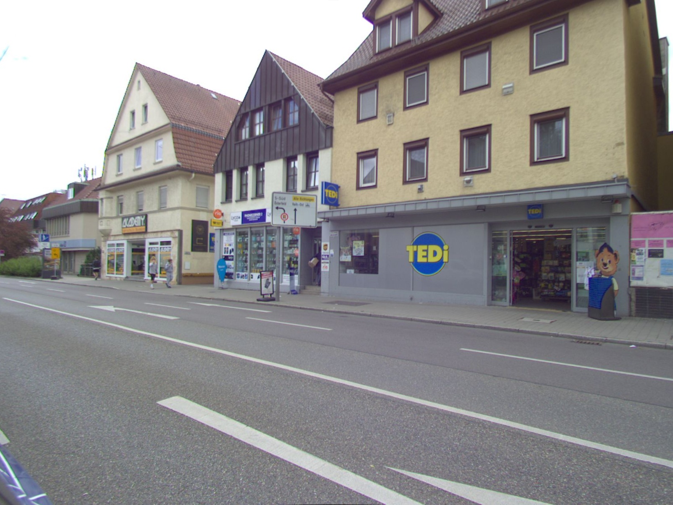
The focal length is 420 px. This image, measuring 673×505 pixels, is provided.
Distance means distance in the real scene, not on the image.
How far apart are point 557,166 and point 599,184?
120 centimetres

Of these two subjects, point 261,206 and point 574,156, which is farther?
point 261,206

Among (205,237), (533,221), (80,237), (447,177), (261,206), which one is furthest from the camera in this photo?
(80,237)

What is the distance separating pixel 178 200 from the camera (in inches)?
1035

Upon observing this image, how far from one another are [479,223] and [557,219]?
2.27 meters

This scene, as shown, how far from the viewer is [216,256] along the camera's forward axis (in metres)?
23.3

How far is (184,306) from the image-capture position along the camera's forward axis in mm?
14464

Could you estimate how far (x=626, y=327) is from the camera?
373 inches

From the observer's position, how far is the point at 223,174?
23.3 meters

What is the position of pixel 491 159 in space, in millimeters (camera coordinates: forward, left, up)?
(13330, -4908, 2872)

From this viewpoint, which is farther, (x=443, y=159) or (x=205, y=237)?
(x=205, y=237)

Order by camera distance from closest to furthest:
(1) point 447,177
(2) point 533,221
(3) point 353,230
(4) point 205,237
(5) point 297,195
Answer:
(2) point 533,221
(1) point 447,177
(5) point 297,195
(3) point 353,230
(4) point 205,237

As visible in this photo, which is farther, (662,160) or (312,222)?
(662,160)

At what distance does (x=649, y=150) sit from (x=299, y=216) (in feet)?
42.7

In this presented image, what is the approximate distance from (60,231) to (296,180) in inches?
1787

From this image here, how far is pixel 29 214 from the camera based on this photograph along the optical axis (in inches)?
3098

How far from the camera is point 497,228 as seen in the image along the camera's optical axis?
13423 mm

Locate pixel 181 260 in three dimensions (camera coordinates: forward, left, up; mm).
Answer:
(26051, 9630, -460)

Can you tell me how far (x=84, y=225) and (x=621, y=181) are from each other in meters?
50.3

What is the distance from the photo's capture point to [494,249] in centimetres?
1344

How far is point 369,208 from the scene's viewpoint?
1537cm

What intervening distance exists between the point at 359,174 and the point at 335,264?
375cm

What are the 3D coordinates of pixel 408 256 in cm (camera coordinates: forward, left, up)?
(1526, -262, -16)
